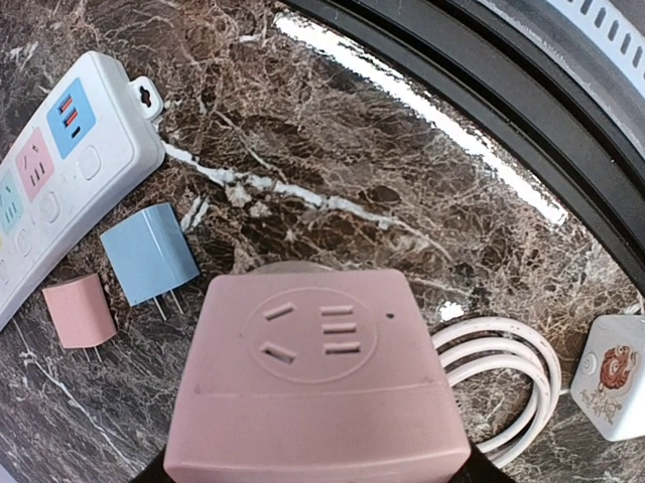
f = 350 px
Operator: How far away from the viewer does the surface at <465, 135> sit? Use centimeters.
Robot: 14.9cm
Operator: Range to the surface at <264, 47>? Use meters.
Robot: 0.155m
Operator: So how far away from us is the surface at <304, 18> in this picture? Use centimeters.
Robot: 14.9cm
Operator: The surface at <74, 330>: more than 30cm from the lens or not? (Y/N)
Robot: N
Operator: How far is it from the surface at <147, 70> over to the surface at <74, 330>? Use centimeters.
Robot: 16.3cm
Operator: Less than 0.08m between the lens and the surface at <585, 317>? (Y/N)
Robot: N
